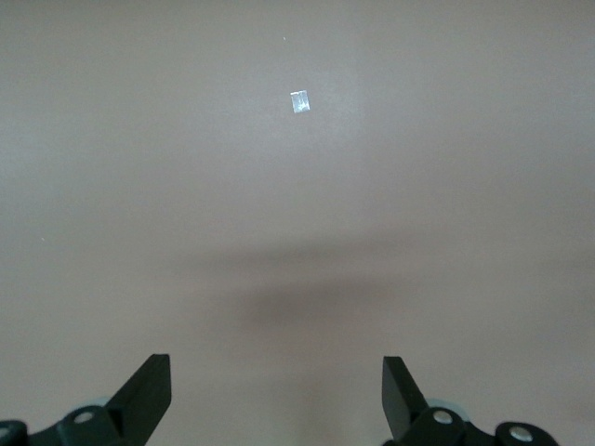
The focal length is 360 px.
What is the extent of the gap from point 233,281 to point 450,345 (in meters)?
0.384

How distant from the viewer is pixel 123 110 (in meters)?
0.551

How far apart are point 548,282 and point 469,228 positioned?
165mm

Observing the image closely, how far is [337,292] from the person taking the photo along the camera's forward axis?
600mm

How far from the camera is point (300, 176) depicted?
22.39 inches

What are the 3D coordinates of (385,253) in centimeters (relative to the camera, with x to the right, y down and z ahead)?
(13.8, 4.3, 58.8)

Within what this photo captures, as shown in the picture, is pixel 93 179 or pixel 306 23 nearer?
pixel 306 23

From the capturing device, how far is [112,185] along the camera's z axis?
575 mm

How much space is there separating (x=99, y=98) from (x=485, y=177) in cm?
61.1

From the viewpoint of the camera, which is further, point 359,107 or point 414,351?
point 414,351

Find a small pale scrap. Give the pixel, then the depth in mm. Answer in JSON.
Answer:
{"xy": [299, 101], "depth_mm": 544}

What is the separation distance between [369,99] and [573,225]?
15.13 inches

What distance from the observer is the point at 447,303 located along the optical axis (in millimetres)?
599

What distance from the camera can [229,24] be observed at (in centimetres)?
52.4

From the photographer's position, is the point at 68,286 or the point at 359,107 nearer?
the point at 359,107

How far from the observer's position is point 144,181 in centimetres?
57.2

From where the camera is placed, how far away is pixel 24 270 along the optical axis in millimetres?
606

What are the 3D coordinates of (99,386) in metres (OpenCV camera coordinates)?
(-0.363, 0.287, 0.643)
